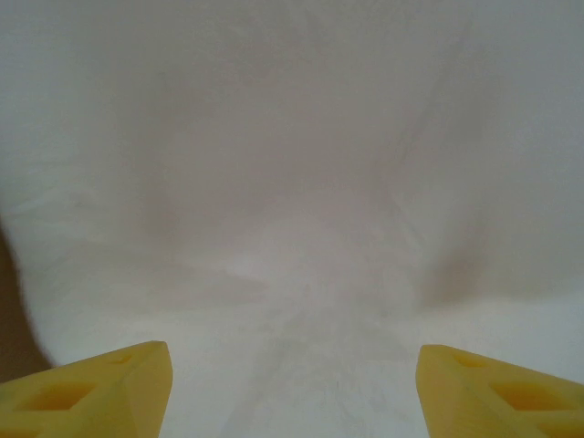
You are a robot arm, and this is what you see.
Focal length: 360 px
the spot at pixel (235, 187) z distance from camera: 9.2 cm
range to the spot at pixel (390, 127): 8.3 cm
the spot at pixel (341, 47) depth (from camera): 7.8 cm
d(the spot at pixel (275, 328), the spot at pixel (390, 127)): 6.5 cm
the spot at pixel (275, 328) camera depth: 10.7 cm
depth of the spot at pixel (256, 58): 8.0 cm
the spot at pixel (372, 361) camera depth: 11.0 cm
